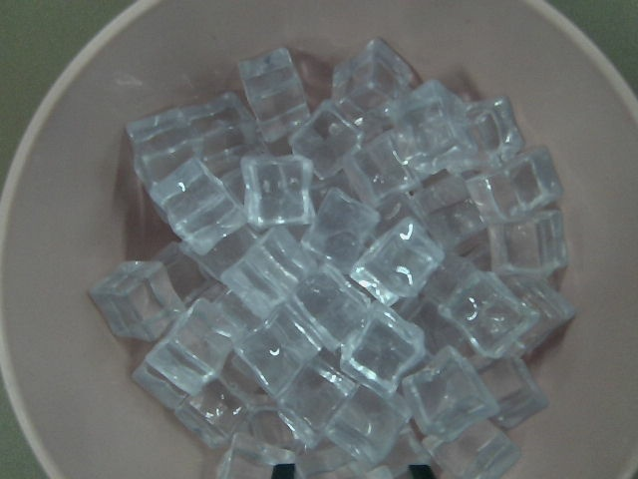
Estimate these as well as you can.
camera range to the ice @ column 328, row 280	16 centimetres
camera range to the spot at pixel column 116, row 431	15 centimetres
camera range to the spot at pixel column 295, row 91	17 centimetres
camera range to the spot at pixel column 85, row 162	15 centimetres
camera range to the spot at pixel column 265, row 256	16 centimetres
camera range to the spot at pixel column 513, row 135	16 centimetres
